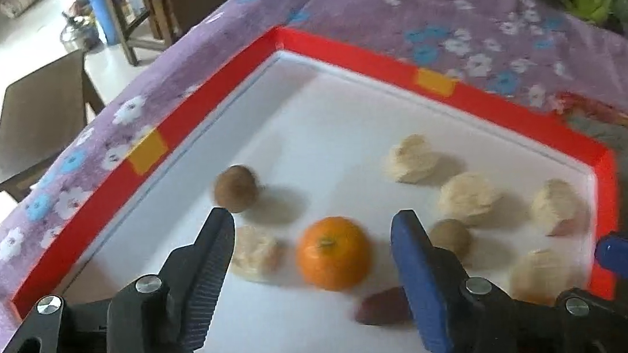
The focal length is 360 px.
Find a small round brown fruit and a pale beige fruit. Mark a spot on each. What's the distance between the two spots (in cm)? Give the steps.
Small round brown fruit: pixel (234, 187), depth ≈ 17.2 cm
Pale beige fruit: pixel (409, 161), depth ≈ 18.5 cm
Offset in the image plane ≈ 9.2 cm
Depth offset = 18.5 - 17.2 = 1.3 cm
Distance = √(offset in the image plane² + depth offset²) = √(9.2² + 1.3²) = 9.3 cm
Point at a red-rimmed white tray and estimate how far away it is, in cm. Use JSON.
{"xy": [304, 109], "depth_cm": 23.3}
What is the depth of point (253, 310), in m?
0.149
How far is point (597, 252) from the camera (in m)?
0.114
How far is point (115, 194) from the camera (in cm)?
17.5
